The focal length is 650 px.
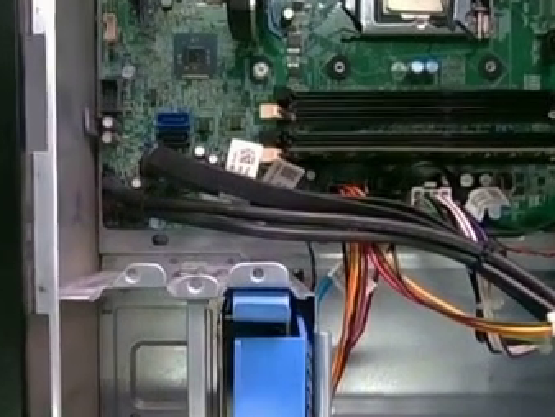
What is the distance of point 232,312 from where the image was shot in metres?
0.18

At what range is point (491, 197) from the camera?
0.32m

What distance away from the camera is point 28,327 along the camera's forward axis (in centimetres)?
16.9

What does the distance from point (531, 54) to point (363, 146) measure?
101 millimetres

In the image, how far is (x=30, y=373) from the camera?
0.17m

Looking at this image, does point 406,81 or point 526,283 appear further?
point 406,81

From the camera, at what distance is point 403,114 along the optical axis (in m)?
0.32

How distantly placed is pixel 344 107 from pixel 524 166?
9.6 centimetres

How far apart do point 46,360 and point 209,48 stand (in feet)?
0.66

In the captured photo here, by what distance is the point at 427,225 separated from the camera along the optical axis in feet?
0.89

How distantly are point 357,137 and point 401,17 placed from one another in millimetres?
65

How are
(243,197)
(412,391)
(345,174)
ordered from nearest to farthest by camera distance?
(243,197) → (345,174) → (412,391)

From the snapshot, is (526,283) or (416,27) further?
(416,27)

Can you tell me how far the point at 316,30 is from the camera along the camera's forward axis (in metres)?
0.33

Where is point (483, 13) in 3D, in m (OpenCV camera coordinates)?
(0.100, -0.095, 0.333)

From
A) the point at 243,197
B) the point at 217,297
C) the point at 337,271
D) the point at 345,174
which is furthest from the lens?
the point at 345,174

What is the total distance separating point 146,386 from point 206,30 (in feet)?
0.61

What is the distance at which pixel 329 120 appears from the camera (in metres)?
0.32

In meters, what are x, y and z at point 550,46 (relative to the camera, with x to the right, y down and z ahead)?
(0.132, -0.078, 0.331)

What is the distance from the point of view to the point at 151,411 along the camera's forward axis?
33.3 cm

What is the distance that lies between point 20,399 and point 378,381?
219 millimetres

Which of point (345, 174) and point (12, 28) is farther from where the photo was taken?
point (345, 174)

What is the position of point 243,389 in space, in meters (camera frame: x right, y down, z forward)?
(-0.010, 0.052, 0.183)
